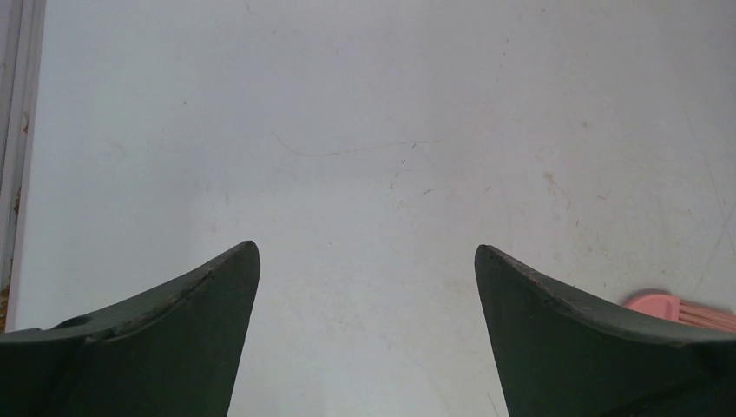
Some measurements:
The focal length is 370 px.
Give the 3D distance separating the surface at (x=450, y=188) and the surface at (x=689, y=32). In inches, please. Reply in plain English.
Taking depth into account, the surface at (x=450, y=188) and the surface at (x=689, y=32) are 12.8 inches apart.

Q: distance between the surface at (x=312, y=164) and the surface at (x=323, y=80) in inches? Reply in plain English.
The surface at (x=312, y=164) and the surface at (x=323, y=80) are 3.5 inches apart.

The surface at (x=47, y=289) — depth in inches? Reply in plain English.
The surface at (x=47, y=289) has a depth from the camera of 13.1 inches.

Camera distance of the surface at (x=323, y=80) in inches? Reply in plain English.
The distance from the camera to the surface at (x=323, y=80) is 14.9 inches.

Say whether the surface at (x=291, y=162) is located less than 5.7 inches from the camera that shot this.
No.

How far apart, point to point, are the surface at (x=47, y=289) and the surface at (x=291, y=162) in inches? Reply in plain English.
Between the surface at (x=47, y=289) and the surface at (x=291, y=162), the distance is 9.7 inches.

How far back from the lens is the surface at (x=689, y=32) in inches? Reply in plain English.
From the lens, the surface at (x=689, y=32) is about 16.0 inches away.

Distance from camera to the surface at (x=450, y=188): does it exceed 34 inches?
No.

